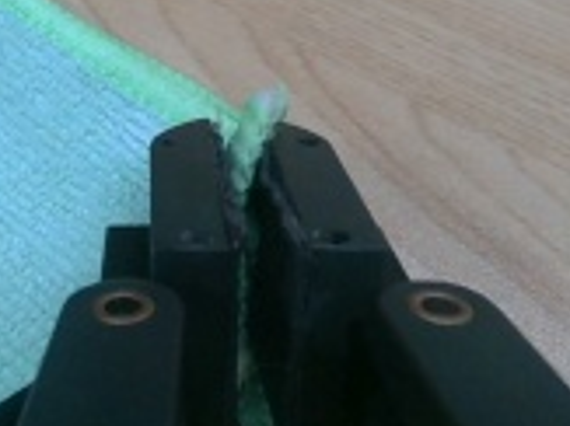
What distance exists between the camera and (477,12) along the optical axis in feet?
0.437

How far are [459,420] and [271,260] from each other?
3.1 cm

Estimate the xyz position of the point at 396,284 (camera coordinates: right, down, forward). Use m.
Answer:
(0.010, 0.007, 0.075)

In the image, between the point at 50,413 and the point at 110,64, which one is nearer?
the point at 50,413

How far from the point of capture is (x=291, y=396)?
7.8 cm

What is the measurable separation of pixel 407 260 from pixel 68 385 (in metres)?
0.066

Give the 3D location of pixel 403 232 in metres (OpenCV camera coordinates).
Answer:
(0.017, 0.003, 0.116)

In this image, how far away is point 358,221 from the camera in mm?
78

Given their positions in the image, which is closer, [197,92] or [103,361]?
[103,361]

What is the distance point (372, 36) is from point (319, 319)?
0.070 m

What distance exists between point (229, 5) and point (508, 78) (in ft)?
0.162

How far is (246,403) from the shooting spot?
0.293ft

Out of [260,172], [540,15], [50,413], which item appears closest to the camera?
[50,413]

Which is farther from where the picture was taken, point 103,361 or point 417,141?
point 417,141

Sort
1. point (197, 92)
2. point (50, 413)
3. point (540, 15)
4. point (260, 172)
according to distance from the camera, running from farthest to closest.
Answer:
point (540, 15) > point (197, 92) > point (260, 172) > point (50, 413)

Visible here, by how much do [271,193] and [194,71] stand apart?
0.163 feet

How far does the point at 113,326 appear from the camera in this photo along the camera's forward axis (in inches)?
2.57

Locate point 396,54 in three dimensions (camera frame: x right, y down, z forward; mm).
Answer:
(18, -27, 130)

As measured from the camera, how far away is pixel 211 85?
12.4 cm

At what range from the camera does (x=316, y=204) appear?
0.080 meters

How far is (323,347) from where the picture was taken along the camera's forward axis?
76 millimetres

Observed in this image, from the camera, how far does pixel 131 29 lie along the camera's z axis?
13.5 cm

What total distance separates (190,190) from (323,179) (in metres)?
0.015
